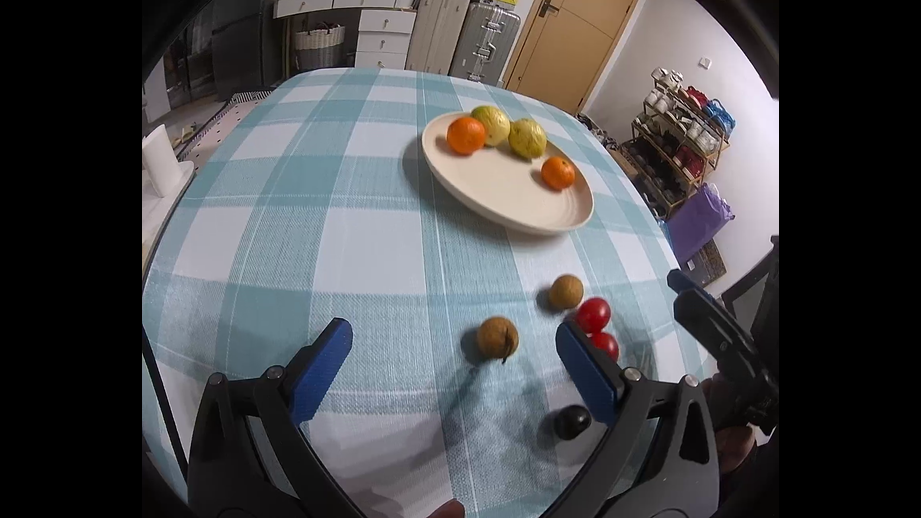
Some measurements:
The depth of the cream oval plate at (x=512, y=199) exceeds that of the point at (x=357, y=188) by 3.7 cm.
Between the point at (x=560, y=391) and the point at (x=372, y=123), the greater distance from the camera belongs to the point at (x=372, y=123).
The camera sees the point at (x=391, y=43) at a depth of 110.0 cm.
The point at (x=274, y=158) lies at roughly 19.6 cm from the camera.
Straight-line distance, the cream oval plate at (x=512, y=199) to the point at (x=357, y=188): 14.7 cm.
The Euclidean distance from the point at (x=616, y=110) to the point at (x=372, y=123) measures 240.6 cm.
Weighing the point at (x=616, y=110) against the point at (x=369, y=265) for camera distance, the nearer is the point at (x=369, y=265).
